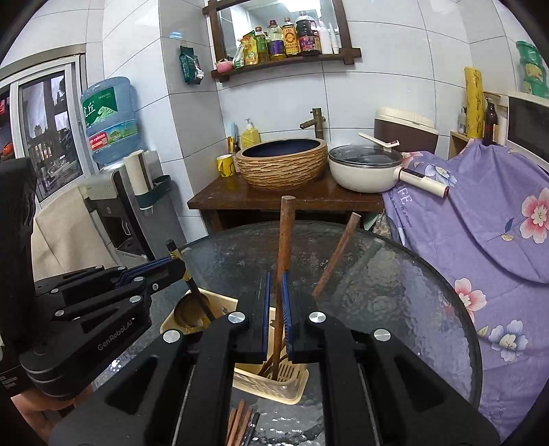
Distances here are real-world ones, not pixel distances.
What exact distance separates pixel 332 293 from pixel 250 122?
0.970m

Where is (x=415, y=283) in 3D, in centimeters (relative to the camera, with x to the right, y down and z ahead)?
(28.5, 12.4, 34.3)

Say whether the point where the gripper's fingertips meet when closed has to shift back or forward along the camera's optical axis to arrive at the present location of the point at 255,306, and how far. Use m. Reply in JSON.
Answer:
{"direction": "back", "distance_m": 0.043}

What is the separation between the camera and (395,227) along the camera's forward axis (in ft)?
1.998

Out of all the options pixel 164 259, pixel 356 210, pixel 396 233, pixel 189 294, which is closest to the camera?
pixel 164 259

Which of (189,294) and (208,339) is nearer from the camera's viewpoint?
(208,339)

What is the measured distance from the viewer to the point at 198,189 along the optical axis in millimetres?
957

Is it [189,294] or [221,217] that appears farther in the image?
[221,217]

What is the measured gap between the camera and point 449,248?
18.33 inches

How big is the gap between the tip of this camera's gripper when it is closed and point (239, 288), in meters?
0.317

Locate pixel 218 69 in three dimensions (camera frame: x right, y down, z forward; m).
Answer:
(-0.289, -0.783, 0.857)

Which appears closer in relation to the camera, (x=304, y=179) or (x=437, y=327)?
(x=437, y=327)

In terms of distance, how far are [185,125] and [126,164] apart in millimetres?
324

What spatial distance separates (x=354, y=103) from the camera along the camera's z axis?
868 mm

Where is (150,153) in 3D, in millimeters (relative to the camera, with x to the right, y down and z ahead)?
(-573, -317, 827)

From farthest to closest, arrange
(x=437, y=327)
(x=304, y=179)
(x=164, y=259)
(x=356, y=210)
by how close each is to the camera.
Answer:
(x=304, y=179)
(x=356, y=210)
(x=437, y=327)
(x=164, y=259)

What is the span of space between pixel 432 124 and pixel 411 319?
2.711ft

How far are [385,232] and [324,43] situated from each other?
2.784 feet

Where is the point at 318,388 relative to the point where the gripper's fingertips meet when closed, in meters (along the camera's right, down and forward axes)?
(0.062, 0.198, 0.095)

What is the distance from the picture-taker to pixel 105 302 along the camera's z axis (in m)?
0.080

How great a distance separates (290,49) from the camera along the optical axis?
0.734 metres

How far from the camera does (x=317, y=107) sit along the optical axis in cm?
93.2

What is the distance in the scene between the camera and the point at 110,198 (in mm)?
688

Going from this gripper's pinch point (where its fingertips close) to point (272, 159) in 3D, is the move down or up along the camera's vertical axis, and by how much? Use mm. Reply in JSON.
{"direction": "up", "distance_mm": 250}

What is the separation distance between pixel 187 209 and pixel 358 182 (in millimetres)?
788

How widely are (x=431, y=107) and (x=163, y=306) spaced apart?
1.336 metres

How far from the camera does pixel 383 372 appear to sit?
0.150 ft
